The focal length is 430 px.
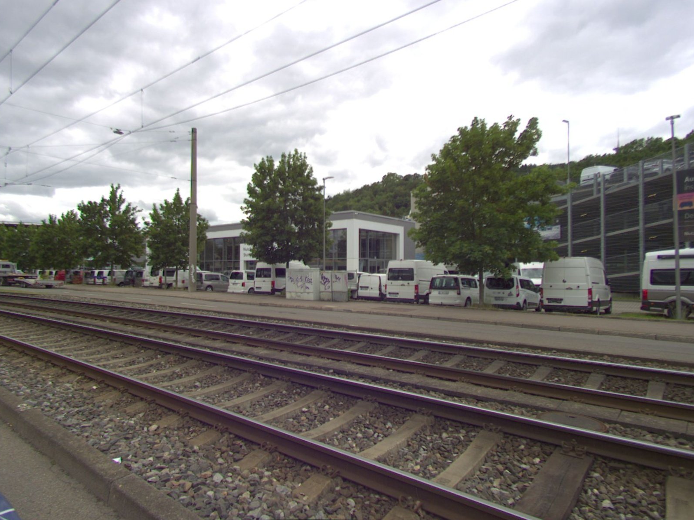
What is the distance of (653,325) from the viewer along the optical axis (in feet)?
41.6

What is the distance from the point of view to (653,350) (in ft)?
27.3

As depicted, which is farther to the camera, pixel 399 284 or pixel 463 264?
pixel 399 284

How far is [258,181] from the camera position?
82.0 ft

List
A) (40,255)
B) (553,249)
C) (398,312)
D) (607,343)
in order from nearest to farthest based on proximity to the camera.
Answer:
(607,343) → (398,312) → (553,249) → (40,255)

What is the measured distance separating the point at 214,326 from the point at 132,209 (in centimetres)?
3670

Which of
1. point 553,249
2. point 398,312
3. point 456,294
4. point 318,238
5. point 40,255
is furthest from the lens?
point 40,255

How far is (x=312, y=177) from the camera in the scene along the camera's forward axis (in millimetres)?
26563

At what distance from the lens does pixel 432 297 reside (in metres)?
22.1

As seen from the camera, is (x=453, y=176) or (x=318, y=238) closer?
(x=453, y=176)

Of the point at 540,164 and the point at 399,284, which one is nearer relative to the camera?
the point at 540,164

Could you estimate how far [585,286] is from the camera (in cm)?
1830

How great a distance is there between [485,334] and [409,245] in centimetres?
3677

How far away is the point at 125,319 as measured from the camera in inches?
456

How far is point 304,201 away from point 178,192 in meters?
14.6

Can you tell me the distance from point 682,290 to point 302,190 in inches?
701

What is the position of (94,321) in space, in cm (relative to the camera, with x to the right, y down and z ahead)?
(-656, 155, 1077)

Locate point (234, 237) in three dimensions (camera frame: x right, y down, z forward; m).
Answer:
(-12.67, -2.48, 47.88)

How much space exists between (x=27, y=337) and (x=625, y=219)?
39.3 m

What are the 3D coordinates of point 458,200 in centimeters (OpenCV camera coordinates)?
(415, -217, 1661)

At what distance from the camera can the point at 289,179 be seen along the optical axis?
85.2 ft

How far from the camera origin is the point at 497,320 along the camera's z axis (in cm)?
1415

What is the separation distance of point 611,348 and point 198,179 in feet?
86.7
